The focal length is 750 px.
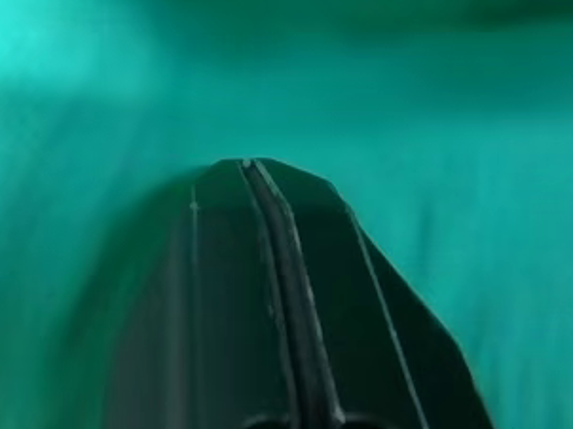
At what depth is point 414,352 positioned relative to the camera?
69 mm

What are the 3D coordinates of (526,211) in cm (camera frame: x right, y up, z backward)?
(3.0, 0.1, -10.2)

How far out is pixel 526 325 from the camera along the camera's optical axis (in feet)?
0.312

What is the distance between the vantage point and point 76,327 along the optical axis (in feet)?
0.288

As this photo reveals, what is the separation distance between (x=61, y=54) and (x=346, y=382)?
0.211ft

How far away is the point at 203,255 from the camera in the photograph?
0.071 meters

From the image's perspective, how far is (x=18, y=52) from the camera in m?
0.101

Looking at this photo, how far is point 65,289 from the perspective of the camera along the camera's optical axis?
0.293ft

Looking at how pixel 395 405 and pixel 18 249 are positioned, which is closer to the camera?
pixel 395 405

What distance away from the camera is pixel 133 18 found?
10.6 cm

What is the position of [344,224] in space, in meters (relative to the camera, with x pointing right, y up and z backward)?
(0.006, -0.001, -0.078)

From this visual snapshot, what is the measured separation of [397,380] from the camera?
0.065 m

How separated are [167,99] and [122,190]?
16 mm

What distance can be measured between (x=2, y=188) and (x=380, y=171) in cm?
5.0

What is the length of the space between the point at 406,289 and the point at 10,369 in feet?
0.146

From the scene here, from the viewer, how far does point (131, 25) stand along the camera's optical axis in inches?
4.16

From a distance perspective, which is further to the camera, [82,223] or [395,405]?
[82,223]

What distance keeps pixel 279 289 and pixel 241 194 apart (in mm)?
14

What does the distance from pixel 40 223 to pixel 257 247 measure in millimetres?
34

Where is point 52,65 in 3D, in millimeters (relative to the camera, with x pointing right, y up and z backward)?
(-33, 21, -101)
